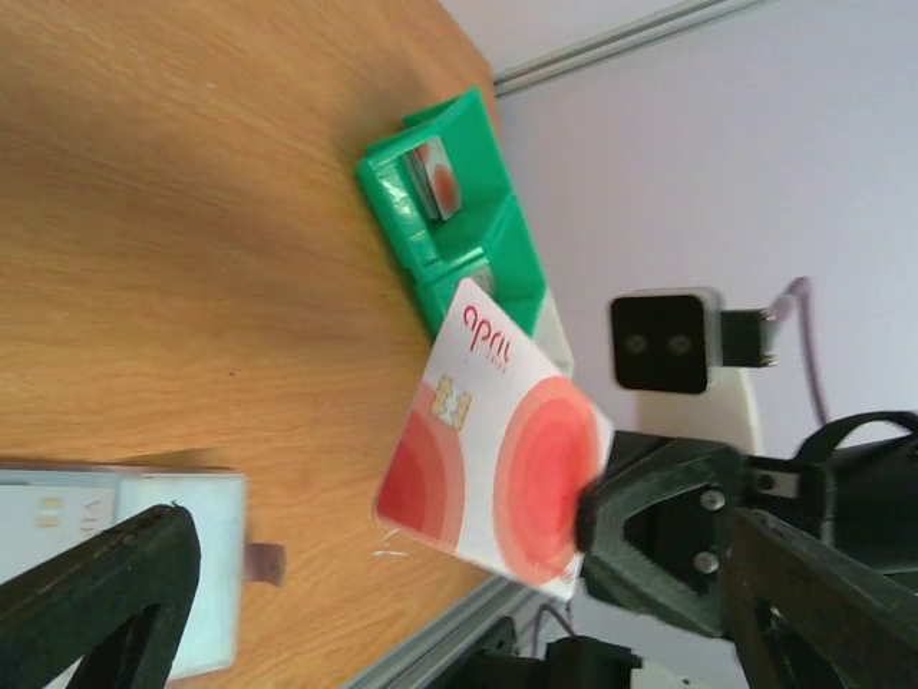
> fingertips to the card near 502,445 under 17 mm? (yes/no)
No.
